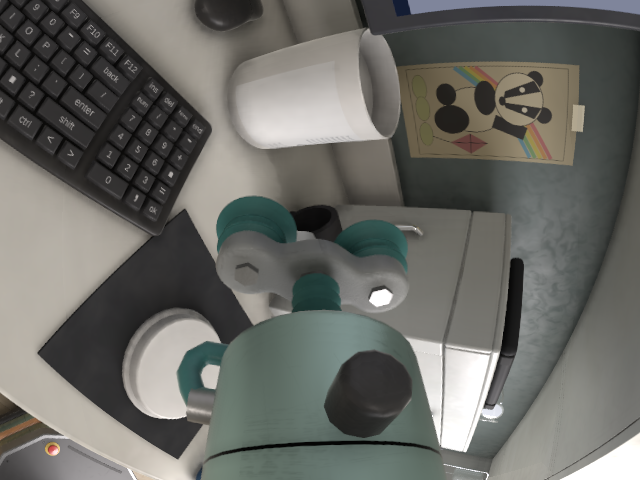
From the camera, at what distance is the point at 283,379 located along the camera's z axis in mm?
54

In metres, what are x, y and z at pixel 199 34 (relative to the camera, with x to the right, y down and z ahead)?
(-0.132, -0.225, 0.294)

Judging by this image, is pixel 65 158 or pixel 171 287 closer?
pixel 65 158

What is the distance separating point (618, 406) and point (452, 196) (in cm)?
42.9

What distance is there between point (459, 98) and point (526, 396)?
95.8 cm

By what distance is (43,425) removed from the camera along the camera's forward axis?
23.26 inches

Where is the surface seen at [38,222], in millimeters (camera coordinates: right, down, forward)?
(-216, -13, 187)

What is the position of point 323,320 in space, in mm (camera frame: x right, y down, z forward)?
(1, 16, 65)

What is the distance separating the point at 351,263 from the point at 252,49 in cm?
37.1

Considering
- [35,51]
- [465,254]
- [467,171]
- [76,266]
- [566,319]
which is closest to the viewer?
[35,51]

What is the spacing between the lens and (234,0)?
0.281m

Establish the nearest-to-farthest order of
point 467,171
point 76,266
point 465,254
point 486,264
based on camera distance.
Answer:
point 76,266 → point 486,264 → point 465,254 → point 467,171

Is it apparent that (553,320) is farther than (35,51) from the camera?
Yes

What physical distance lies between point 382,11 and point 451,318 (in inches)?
12.20

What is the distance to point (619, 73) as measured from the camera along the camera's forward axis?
261 millimetres

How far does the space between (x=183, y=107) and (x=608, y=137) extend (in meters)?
0.542

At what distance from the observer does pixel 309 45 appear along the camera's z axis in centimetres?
29.0

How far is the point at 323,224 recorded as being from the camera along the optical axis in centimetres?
46.6

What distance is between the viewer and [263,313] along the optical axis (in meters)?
0.434

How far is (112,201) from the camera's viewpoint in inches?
9.27

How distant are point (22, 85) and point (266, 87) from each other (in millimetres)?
231

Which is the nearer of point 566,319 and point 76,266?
point 76,266

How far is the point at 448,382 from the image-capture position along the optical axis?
37.1 cm
